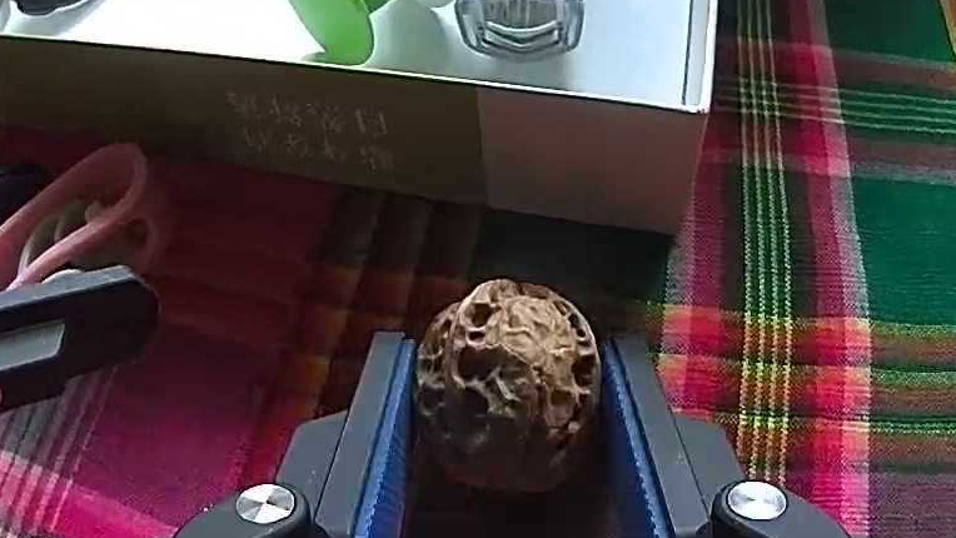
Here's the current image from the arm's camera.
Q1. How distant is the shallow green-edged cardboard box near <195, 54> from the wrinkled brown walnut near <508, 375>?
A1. 8.2 cm

